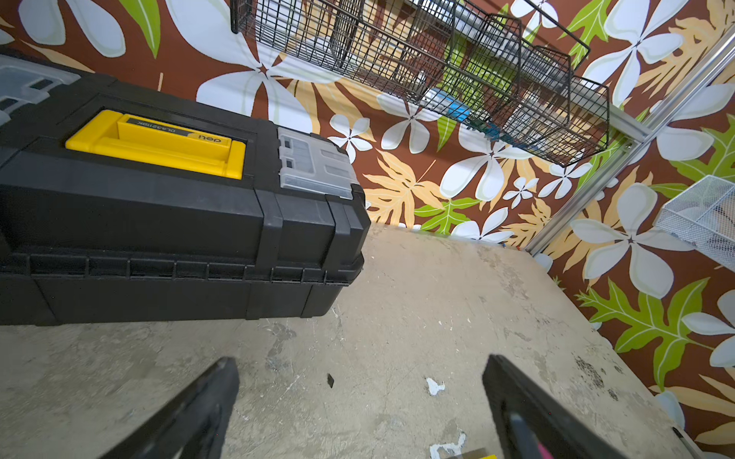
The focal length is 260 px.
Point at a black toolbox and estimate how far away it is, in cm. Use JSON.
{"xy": [131, 241], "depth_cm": 21.3}
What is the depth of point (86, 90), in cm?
24.2
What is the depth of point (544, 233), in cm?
83.4
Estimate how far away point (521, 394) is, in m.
0.078
